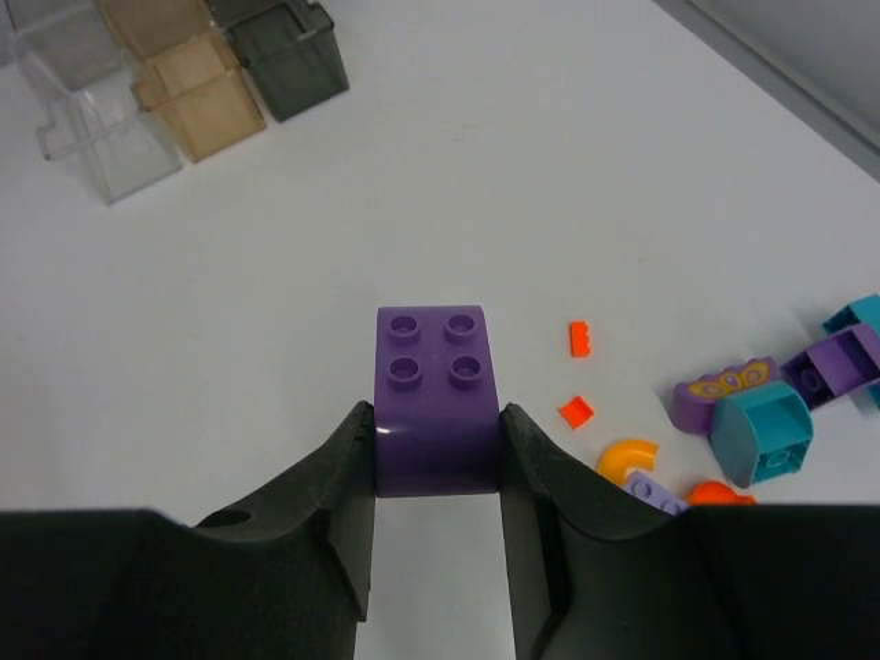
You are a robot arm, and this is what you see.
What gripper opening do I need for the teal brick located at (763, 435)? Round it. Approximately 6 centimeters.
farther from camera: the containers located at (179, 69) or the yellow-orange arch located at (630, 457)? I'd go with the containers.
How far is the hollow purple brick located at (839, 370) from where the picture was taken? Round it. Depth: 30 centimeters.
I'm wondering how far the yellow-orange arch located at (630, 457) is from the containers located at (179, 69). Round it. Around 50 centimeters.
